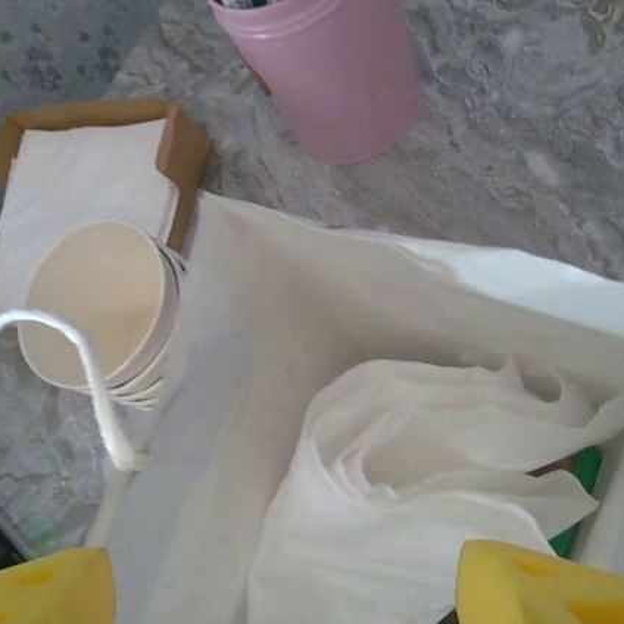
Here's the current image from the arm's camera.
find the forward offset of the pink cup from the fingertips along the gripper's pointing direction
Use mm.
Answer: 326 mm
If the end effector should aim straight at the pink cup, what in-plane move is needed? Use mm.
Answer: right by 34 mm, up by 86 mm
